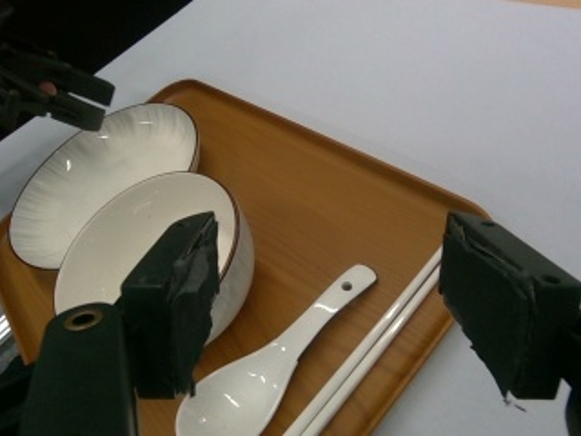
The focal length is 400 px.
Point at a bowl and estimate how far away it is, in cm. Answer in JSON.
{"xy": [144, 146], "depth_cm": 37.8}
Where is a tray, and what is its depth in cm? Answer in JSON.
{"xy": [342, 213], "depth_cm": 27.3}
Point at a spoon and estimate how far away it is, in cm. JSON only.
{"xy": [231, 406], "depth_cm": 20.6}
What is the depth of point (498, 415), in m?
0.18
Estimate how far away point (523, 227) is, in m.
0.23
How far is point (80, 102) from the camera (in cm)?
34.0
